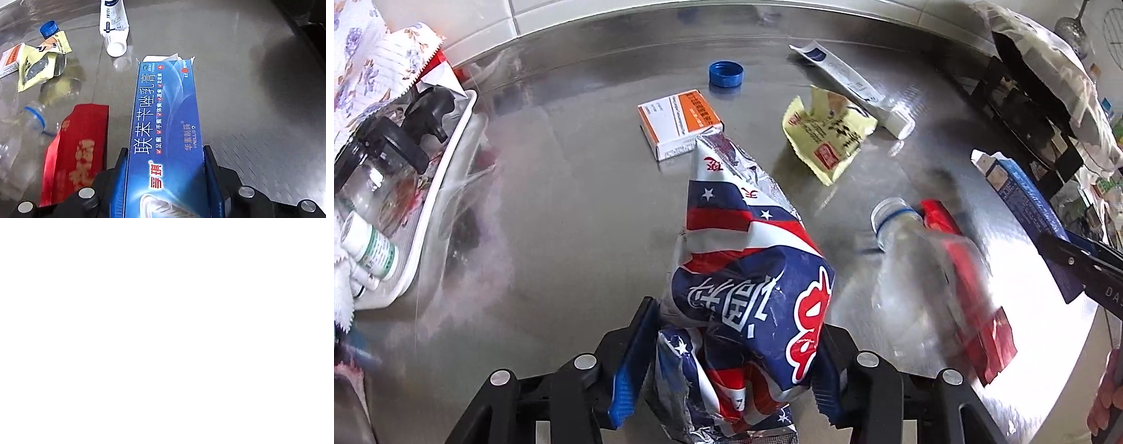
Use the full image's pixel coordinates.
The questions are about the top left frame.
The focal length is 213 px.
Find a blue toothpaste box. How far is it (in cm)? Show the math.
Pixel: (167, 148)
Edges: (126, 158), (203, 154)
Apparent size = sqrt((203 - 126)**2 + (158 - 154)**2) = 77 px
Real size ~ 4.0 cm
Depth = focal length * real size / apparent size = 213 * 4.0 / 77 = 11.1 cm
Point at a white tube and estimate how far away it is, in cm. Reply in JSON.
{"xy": [113, 23], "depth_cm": 28.3}
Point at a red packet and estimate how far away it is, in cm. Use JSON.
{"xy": [75, 148], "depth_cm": 16.9}
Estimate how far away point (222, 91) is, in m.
0.202
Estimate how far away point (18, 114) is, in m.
0.217
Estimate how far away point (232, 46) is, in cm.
23.9
